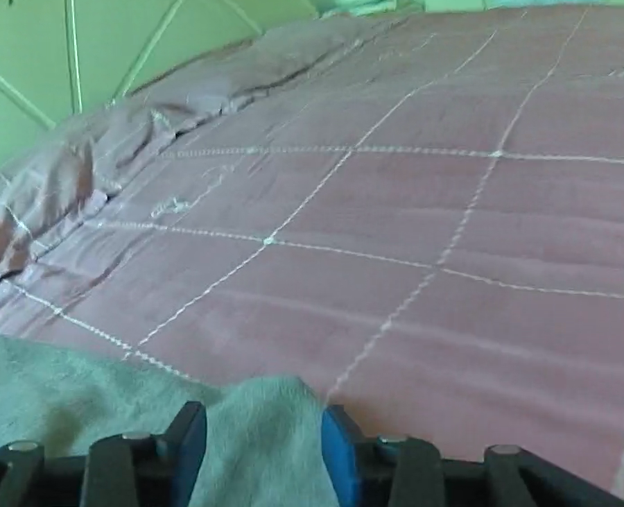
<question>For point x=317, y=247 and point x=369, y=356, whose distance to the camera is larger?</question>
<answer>point x=317, y=247</answer>
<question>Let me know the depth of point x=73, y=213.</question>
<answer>~66 cm</answer>
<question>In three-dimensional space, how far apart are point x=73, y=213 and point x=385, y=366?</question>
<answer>~56 cm</answer>
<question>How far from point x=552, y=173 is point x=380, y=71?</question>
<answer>~47 cm</answer>
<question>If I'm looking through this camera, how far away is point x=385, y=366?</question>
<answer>~26 cm</answer>
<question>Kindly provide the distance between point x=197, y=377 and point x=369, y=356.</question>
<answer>~10 cm</answer>
